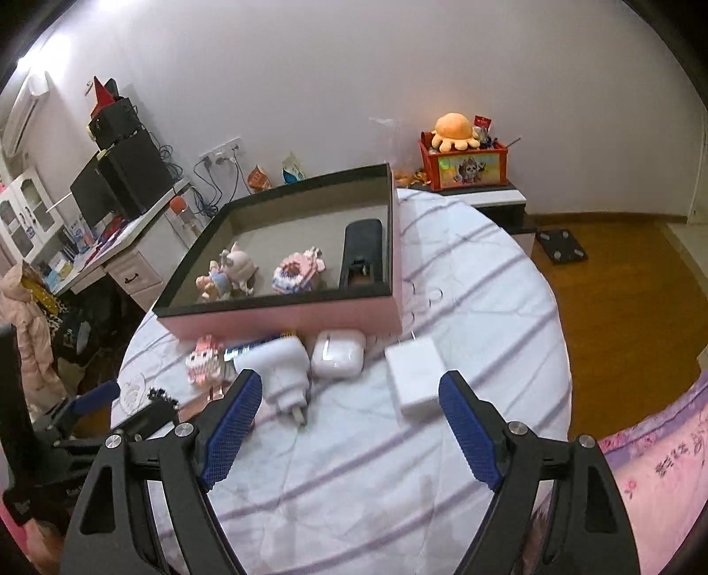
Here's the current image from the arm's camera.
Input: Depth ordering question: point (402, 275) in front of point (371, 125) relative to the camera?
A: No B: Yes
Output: B: Yes
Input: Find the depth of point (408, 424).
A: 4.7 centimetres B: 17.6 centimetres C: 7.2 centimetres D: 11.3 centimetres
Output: B: 17.6 centimetres
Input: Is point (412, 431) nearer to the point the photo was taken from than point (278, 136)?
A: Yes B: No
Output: A: Yes
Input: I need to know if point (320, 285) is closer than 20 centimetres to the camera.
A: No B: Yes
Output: A: No
